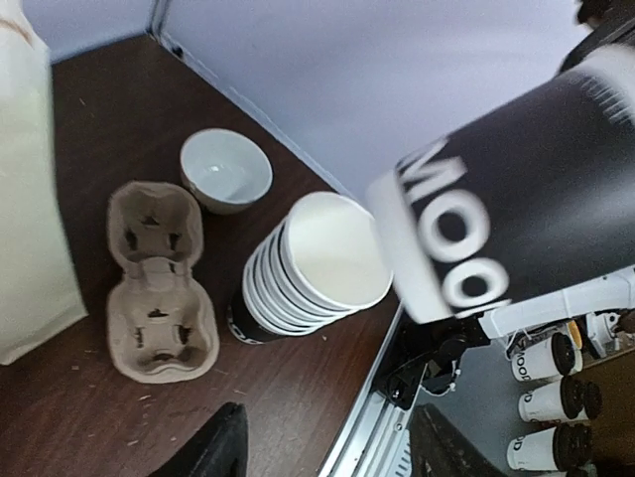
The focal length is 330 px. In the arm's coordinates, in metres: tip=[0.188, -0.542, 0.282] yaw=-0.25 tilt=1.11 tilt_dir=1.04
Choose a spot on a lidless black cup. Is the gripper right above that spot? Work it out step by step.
Lidless black cup: at (516, 189)
Where the gripper would land: (197, 433)
Gap right in the image ≈ 0.022 m
Gap up in the image ≈ 0.052 m
Image right, in the arm's axes = (cos(yaw), sin(yaw)) = (cos(-0.25), sin(-0.25)) = (0.969, -0.247)
Image up, in the arm's axes = (-sin(yaw), cos(yaw)) = (0.247, 0.969)
Move = gap right × image right + gap up × image up = 0.022 × (0.969, -0.247) + 0.052 × (0.247, 0.969) = (0.034, 0.045) m
Target = tip + move = (0.188, -0.542) + (0.034, 0.045) = (0.222, -0.497) m
Distance to move = √(0.034² + 0.045²) = 0.056 m
Lined up (within 0.02 m)? 0.056 ≥ 0.02, so no
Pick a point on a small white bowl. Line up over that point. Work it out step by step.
Small white bowl: at (225, 169)
Where the gripper would land: (197, 433)
Gap right in the image ≈ -0.032 m (measured parallel to the ground, though from here the point appears right of the landing spot)
Gap up in the image ≈ 0.321 m
Image right, in the arm's axes = (cos(yaw), sin(yaw)) = (cos(-0.25), sin(-0.25)) = (0.969, -0.247)
Image up, in the arm's axes = (-sin(yaw), cos(yaw)) = (0.247, 0.969)
Move = gap right × image right + gap up × image up = -0.032 × (0.969, -0.247) + 0.321 × (0.247, 0.969) = (0.048, 0.319) m
Target = tip + move = (0.188, -0.542) + (0.048, 0.319) = (0.236, -0.223) m
Distance to move = √(0.048² + 0.319²) = 0.323 m
Lined up before moving (within 0.02 m)? 0.323 ≥ 0.02, so no
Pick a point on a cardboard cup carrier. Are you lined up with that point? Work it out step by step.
Cardboard cup carrier: at (159, 288)
Where the gripper would land: (197, 433)
Gap right in the image ≈ -0.067 m
Gap up in the image ≈ 0.127 m
Image right, in the arm's axes = (cos(yaw), sin(yaw)) = (cos(-0.25), sin(-0.25)) = (0.969, -0.247)
Image up, in the arm's axes = (-sin(yaw), cos(yaw)) = (0.247, 0.969)
Move = gap right × image right + gap up × image up = -0.067 × (0.969, -0.247) + 0.127 × (0.247, 0.969) = (-0.034, 0.140) m
Target = tip + move = (0.188, -0.542) + (-0.034, 0.140) = (0.154, -0.402) m
Distance to move = √((-0.034)² + 0.140²) = 0.144 m
Lined up (within 0.02 m)? 0.144 ≥ 0.02, so no
